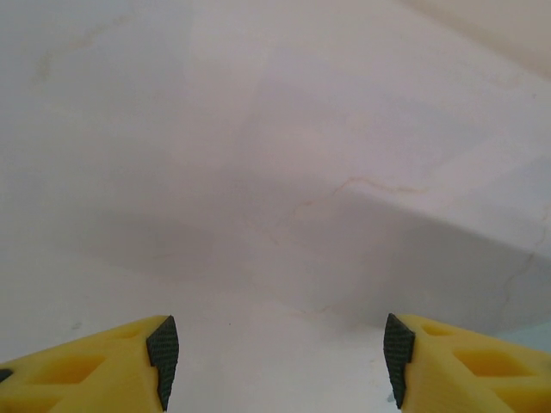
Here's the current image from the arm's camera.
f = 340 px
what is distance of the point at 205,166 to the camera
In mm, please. The depth is 220 mm.
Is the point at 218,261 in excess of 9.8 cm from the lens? Yep.
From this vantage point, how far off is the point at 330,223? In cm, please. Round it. Around 24 cm.
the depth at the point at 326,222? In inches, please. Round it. It's about 9 in away.
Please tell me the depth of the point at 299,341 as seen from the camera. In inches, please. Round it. Its depth is about 8 in.
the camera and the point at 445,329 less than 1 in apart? Nope.
